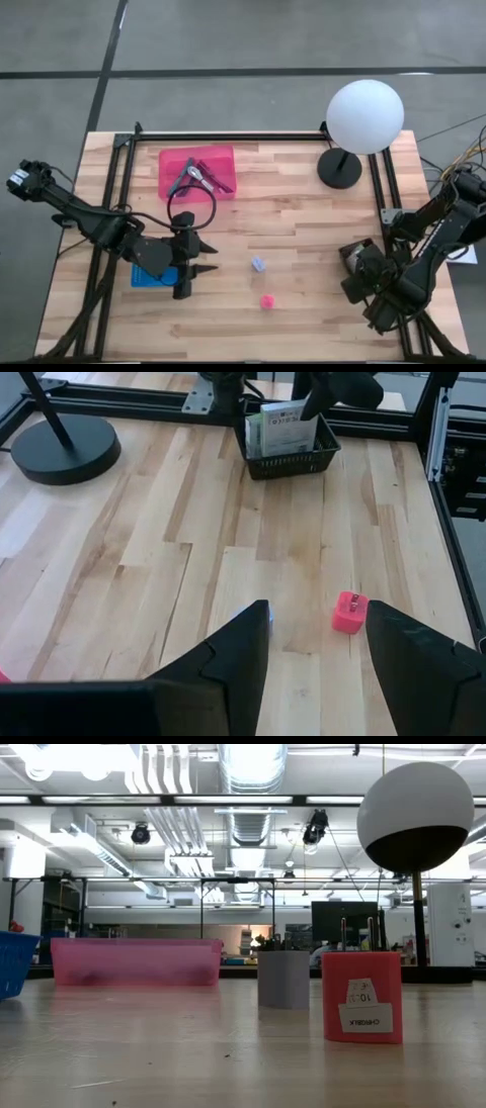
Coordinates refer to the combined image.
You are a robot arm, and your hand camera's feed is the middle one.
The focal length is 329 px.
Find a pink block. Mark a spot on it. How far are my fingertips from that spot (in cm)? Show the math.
Where the fingertips would meet: pixel (320, 614), depth ~ 11.0 cm
Pink block: pixel (349, 613), depth ~ 37.0 cm
Forward = object depth - fingertip depth = 37.0 - 11.0 = 26.0 cm
Right of the fingertips ~ 5.8 cm
Down from the fingertips ~ 4.4 cm
Straight-line distance = sqrt(forward**2 + right**2 + down**2) = sqrt(26.0**2 + 5.8**2 + 4.4**2) = 27.0 cm
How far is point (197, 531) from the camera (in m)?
0.452
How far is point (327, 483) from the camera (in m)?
0.527
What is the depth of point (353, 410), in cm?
62.3
